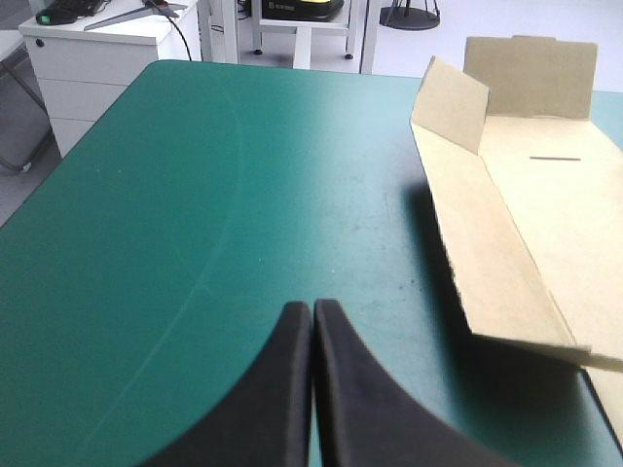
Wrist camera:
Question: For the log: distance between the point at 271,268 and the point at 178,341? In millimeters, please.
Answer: I get 100 millimeters.

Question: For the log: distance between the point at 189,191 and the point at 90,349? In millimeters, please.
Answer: I get 194 millimeters.

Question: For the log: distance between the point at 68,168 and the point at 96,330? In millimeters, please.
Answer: I get 224 millimeters.

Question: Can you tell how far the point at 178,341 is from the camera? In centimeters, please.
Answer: 34.6 centimeters.

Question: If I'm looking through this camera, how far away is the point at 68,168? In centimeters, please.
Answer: Approximately 50.5 centimeters.

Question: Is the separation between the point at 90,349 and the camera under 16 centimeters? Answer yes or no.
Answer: No

